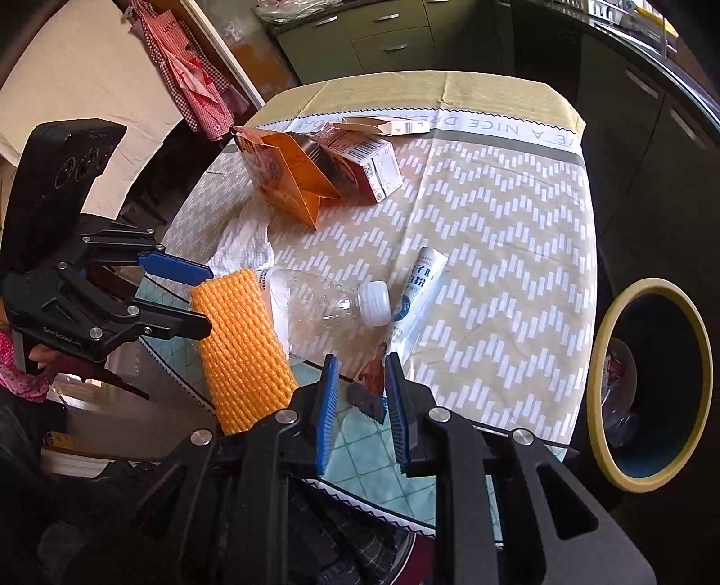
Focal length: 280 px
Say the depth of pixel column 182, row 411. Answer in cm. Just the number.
110.0
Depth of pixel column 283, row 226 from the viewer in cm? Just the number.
29.8
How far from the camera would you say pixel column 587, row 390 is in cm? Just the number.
15.3
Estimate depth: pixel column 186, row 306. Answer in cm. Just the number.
31.1
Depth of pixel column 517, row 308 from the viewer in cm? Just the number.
18.6
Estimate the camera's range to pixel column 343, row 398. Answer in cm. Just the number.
20.5
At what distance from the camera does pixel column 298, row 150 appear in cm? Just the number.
20.4
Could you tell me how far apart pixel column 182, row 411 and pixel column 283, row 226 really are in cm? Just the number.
130.1
